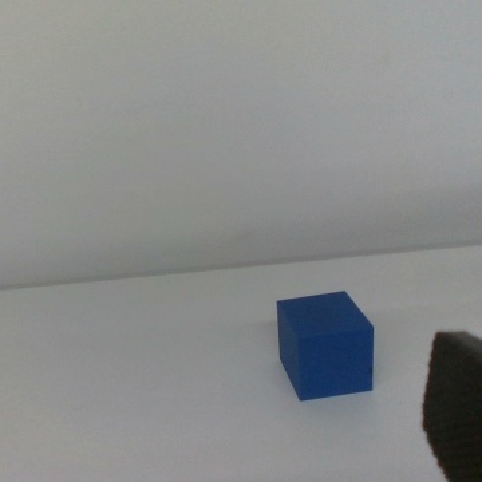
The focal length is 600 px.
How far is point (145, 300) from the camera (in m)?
0.55
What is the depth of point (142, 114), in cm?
56.5
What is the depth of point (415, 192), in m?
0.60
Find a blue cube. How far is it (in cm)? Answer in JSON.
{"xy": [324, 346], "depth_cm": 39.0}
